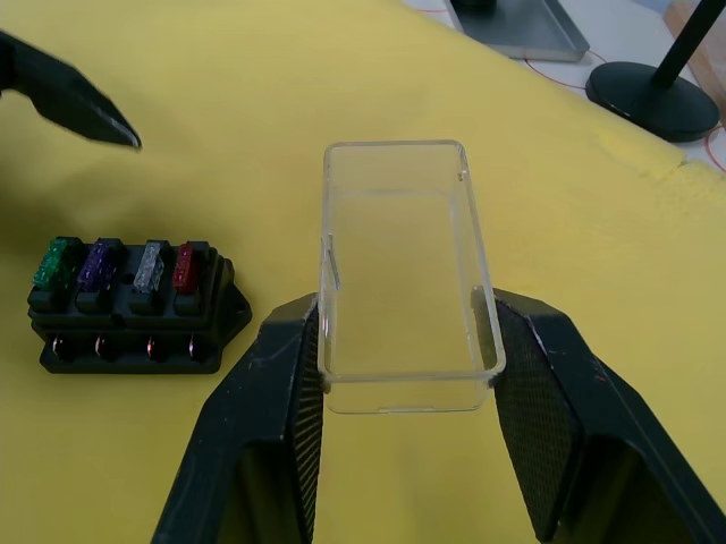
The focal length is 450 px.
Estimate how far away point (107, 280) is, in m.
0.154
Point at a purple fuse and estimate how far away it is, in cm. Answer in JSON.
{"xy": [99, 266], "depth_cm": 15.2}
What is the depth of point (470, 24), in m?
0.411
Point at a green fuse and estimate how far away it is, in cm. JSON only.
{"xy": [59, 263], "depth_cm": 15.2}
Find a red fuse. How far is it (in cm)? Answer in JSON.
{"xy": [185, 282], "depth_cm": 15.1}
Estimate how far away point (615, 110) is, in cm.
32.9
